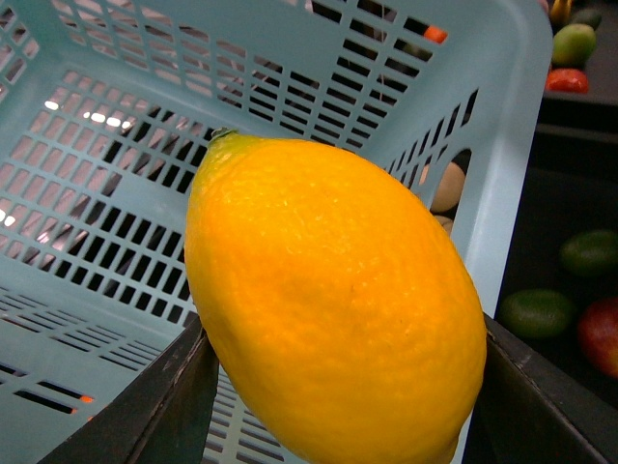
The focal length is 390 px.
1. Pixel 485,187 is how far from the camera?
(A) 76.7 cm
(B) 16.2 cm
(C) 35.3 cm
(B)
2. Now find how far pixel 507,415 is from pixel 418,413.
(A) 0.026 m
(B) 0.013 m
(A)
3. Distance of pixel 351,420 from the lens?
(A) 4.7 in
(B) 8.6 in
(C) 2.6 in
(C)
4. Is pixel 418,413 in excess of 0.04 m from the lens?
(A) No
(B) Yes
(B)
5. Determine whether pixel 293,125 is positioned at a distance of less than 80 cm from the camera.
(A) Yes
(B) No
(A)
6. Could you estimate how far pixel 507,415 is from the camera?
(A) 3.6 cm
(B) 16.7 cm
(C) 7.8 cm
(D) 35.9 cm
(C)
